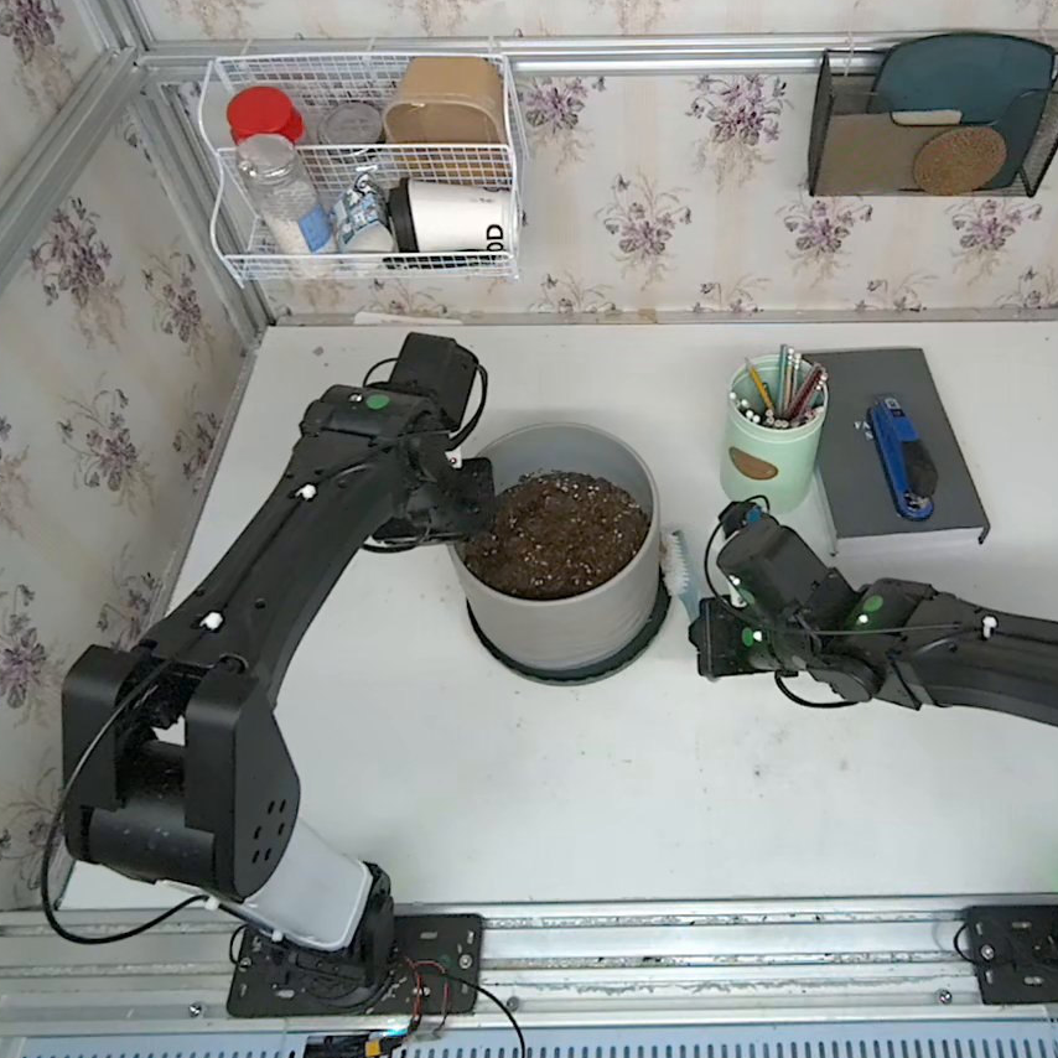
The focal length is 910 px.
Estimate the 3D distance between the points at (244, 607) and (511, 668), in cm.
44.9
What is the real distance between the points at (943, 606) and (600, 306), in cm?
75.1
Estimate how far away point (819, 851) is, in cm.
81.3
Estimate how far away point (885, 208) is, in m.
1.161
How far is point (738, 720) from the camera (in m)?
0.884
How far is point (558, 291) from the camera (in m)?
1.241
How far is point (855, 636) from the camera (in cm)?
63.7
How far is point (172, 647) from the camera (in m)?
0.450
